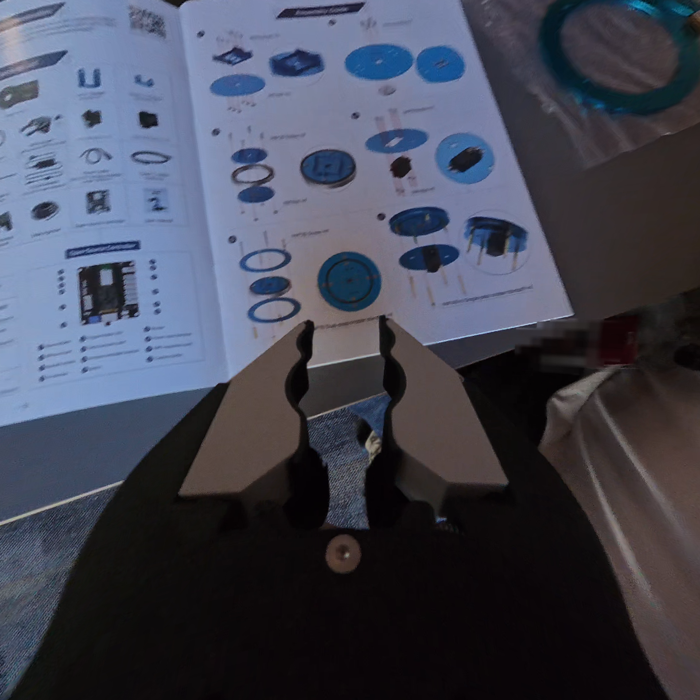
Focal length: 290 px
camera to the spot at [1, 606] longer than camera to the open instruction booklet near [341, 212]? Yes.
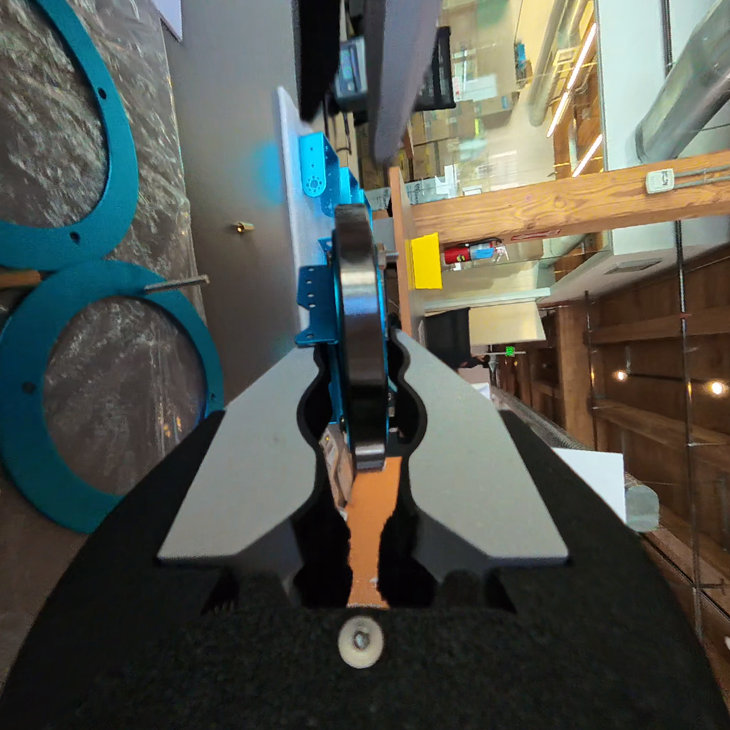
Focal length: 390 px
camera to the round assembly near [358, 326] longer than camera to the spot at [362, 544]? No.
